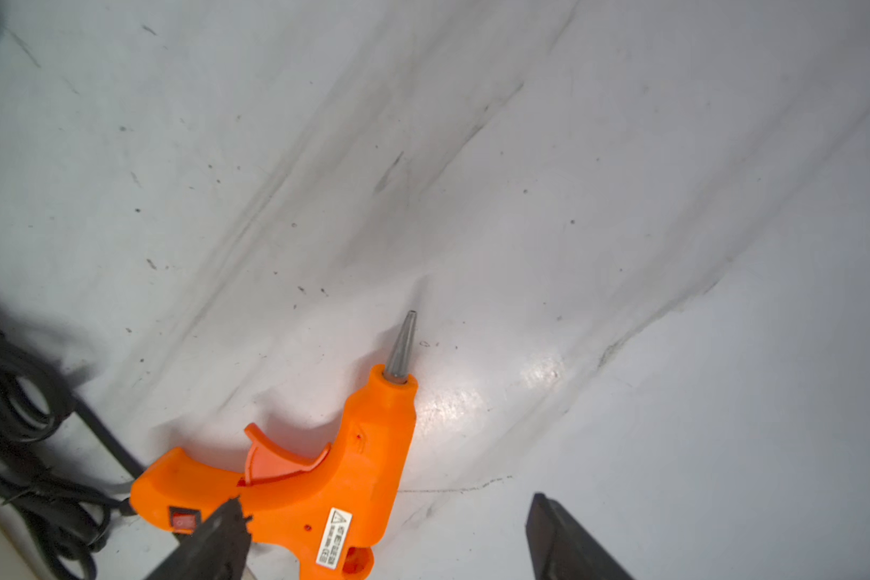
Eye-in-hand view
Prompt: Distance from the jaw tips to the orange hot melt glue gun located at (325, 481) along the approach axis? Measure in cm.
Response: 3.2

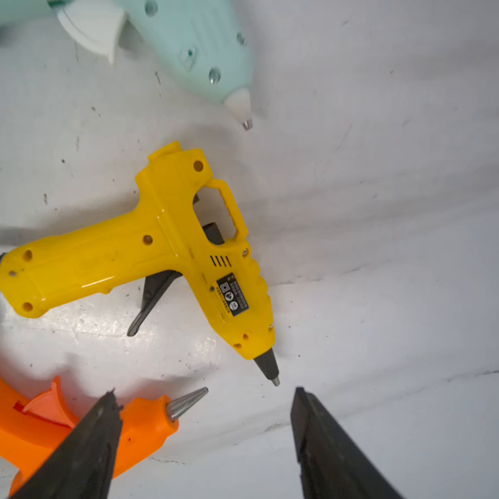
Prompt: Distance from the jaw tips to the yellow glue gun located at (165, 255) along the approach axis? Measure in cm.
Response: 5.1

